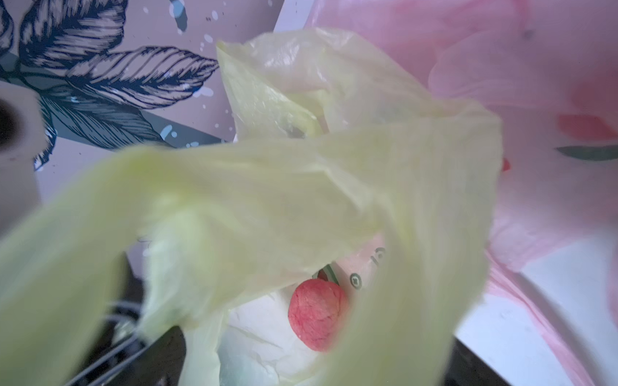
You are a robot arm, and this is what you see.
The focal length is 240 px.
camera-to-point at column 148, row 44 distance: 40cm
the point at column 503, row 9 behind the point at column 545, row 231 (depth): 4cm
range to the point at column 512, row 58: 20cm
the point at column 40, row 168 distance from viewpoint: 38cm
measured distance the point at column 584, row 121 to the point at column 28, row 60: 60cm
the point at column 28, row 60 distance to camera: 33cm
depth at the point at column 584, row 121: 17cm
